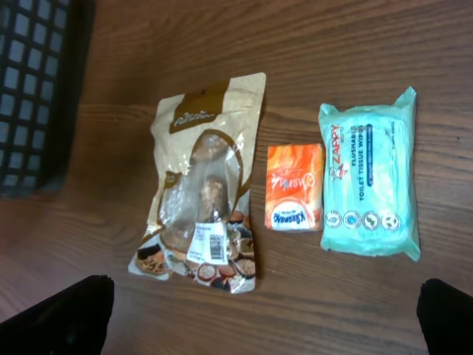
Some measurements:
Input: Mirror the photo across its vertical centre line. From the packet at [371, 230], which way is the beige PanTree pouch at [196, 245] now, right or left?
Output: right
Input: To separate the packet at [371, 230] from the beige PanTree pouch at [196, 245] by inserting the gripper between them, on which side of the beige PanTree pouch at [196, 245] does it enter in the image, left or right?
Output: right
